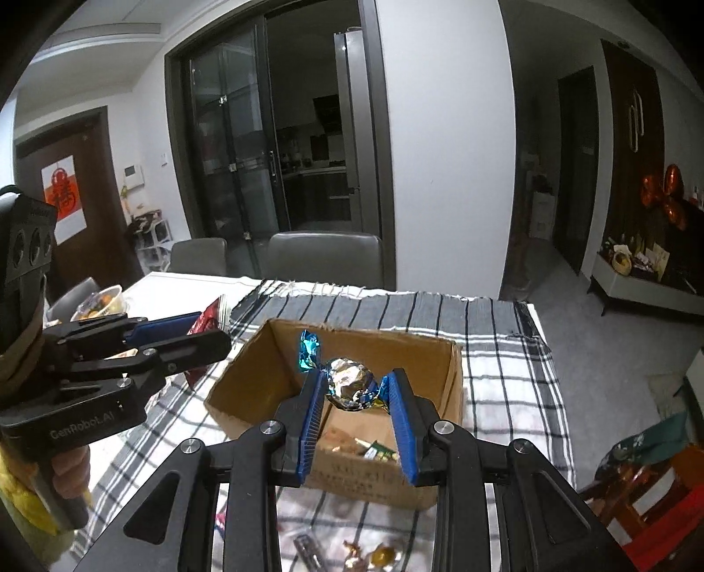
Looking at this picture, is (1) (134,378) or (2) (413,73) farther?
(2) (413,73)

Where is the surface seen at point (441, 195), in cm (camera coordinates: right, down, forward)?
(41.0, -52.0, 118.7)

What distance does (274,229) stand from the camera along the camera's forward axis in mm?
1720

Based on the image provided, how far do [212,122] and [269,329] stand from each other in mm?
1845

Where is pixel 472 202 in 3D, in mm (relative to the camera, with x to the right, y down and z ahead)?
(557, -486, 1155)

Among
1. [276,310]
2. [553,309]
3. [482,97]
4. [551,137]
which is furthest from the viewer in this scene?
[551,137]

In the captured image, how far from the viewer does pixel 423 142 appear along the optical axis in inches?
42.06

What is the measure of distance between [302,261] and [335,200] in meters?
2.848

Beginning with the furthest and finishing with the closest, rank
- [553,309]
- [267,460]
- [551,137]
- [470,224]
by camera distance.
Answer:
[551,137]
[553,309]
[470,224]
[267,460]

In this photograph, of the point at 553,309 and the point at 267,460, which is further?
the point at 553,309

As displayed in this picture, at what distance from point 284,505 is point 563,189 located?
351.0 centimetres

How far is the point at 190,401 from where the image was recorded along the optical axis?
404mm

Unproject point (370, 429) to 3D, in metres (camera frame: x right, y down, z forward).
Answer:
(0.020, 0.175, 0.349)

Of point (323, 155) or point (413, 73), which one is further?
point (323, 155)

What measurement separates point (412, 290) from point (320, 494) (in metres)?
1.350

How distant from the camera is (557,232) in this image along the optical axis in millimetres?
2485

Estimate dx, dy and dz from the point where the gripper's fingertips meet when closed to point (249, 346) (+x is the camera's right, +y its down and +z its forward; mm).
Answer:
(-126, 14, 169)

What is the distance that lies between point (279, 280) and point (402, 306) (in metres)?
0.390

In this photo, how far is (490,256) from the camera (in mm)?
1273

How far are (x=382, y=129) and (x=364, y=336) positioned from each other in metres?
1.165

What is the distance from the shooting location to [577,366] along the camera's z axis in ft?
3.868

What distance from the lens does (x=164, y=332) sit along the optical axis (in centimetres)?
14.0

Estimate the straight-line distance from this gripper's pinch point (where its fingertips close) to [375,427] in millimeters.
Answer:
261

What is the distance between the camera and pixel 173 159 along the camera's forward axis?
4.795 ft

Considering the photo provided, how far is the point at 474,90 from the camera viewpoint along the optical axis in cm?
84.1

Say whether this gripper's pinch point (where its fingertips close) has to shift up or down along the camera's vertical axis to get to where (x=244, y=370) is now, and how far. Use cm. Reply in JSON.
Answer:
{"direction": "down", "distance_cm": 4.1}

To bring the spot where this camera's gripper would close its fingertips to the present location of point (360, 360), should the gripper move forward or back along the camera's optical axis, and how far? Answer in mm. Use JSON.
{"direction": "forward", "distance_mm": 195}
